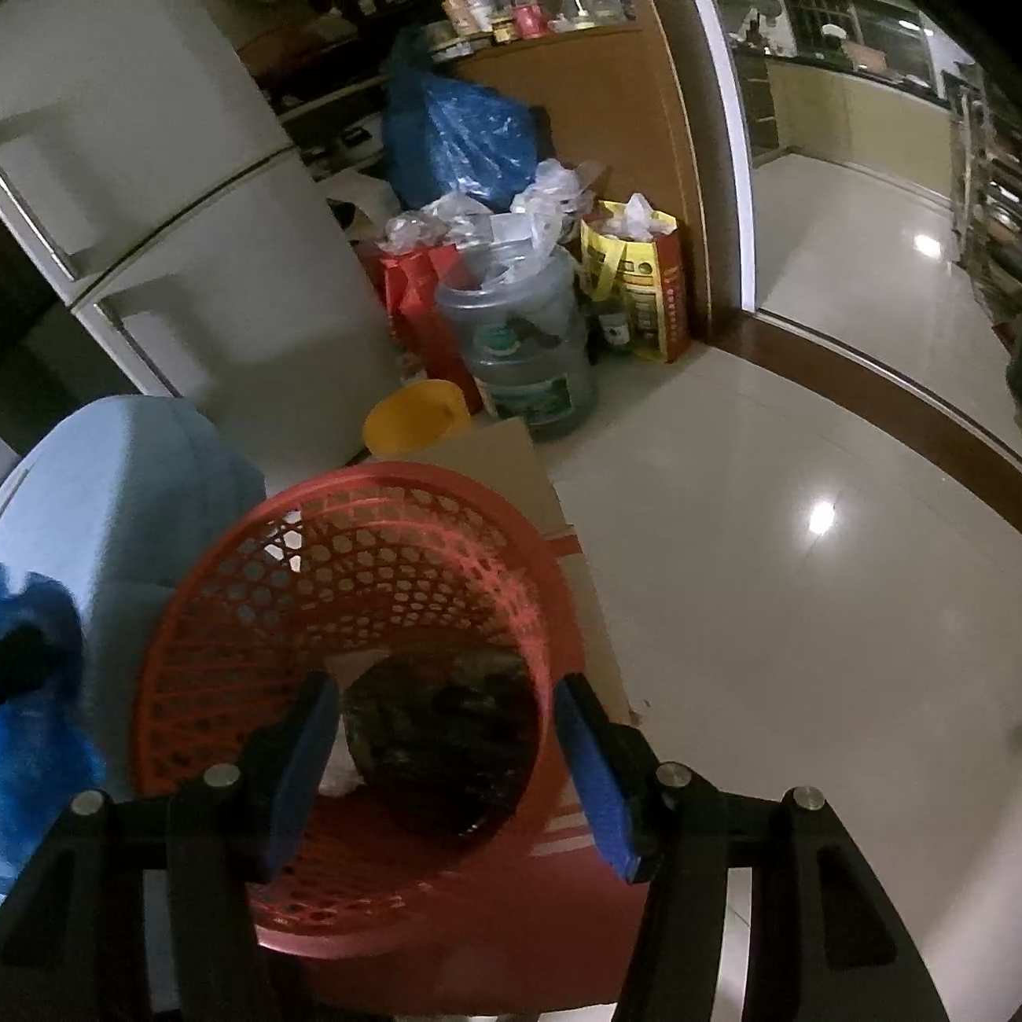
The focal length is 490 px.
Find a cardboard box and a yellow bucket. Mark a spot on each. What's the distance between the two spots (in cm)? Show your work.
Cardboard box: pixel (512, 465), depth ≈ 40.5 cm
Yellow bucket: pixel (418, 416), depth ≈ 89.5 cm
Gap across the image ≈ 21.0 cm
Depth gap = 89.5 − 40.5 = 49.0 cm
Total distance = √(gap across the image² + depth gap²) = √(21.0² + 49.0²) = 53.3 cm
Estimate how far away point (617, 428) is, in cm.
95.0
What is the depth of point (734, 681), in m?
0.62
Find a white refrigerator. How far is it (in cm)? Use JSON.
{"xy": [214, 260], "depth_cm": 69.5}
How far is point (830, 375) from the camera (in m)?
0.82
